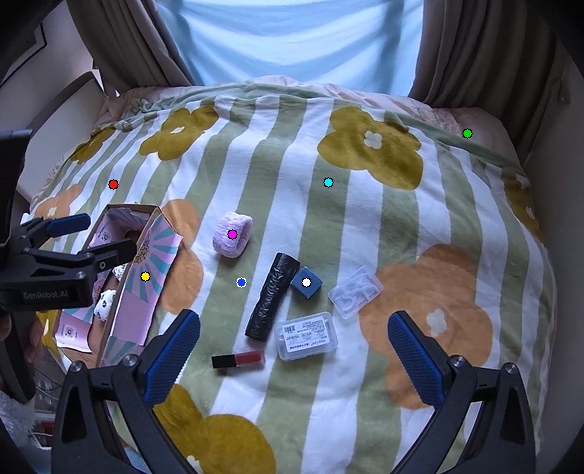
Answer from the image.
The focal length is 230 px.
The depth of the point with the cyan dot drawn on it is 0.410 meters.
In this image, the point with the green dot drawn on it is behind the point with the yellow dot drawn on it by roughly 0.148 meters.
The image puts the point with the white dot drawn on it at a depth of 0.340 meters.
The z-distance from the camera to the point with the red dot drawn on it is 0.490 meters.
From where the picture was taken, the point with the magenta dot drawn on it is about 0.371 meters away.
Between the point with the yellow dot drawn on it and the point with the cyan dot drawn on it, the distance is 0.378 meters.
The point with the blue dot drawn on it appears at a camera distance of 0.376 meters.
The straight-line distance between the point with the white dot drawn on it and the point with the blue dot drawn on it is 0.115 meters.
